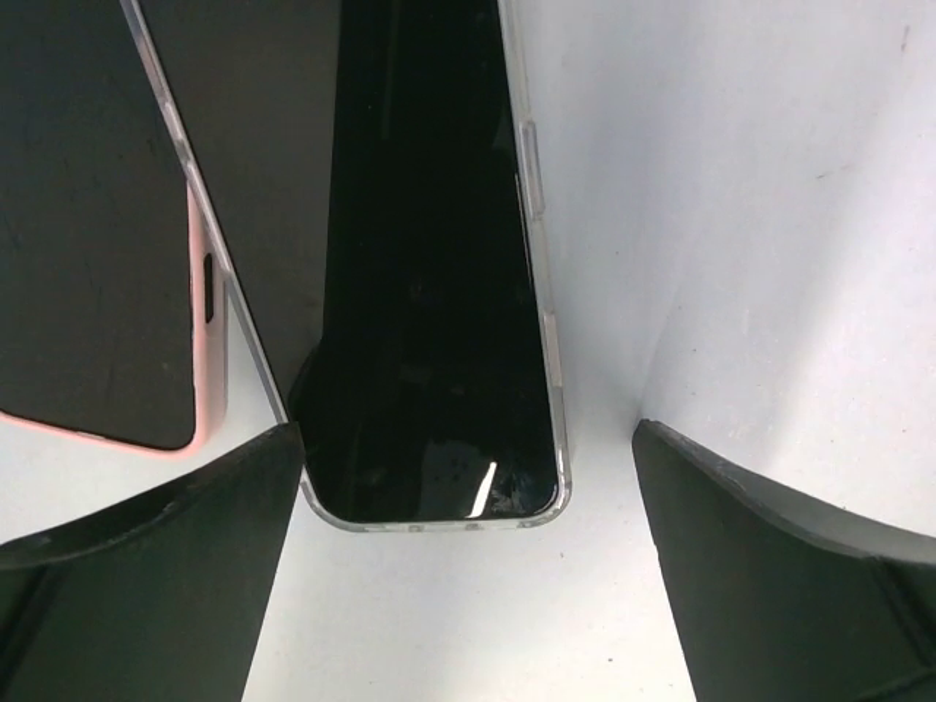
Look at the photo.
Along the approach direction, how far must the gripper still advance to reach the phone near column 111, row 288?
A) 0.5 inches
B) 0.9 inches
B

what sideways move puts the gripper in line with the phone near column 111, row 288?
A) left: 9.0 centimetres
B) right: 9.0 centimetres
A

